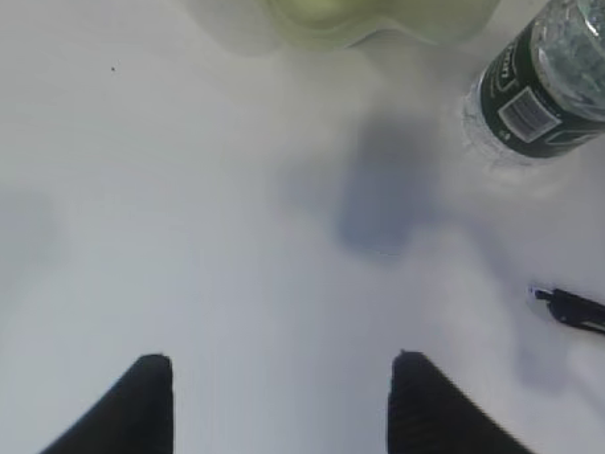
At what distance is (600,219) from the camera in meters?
0.360

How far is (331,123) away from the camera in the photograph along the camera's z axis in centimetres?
35.1

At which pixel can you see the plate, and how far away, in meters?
(245, 5), 0.358 meters

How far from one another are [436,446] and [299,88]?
0.926ft

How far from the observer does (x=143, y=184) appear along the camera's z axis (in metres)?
0.331

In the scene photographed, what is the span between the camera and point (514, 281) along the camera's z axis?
346mm

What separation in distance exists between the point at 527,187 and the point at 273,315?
0.154 m

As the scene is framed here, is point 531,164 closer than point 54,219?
No

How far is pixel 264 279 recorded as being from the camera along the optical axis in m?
0.329

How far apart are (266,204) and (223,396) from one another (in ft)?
0.324

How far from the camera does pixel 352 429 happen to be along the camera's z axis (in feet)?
1.053

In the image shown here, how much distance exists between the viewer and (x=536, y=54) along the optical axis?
0.279 m

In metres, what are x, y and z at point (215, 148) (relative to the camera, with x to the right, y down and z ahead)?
(-0.046, -0.041, 0.340)

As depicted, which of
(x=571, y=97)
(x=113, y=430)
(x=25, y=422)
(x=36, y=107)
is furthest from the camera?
(x=36, y=107)

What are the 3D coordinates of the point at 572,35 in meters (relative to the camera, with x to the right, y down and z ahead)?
(0.103, -0.073, 0.256)

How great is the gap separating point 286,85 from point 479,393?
188 millimetres

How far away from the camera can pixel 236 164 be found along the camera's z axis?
13.36 inches

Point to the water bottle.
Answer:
(568,80)

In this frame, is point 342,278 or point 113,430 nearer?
point 113,430
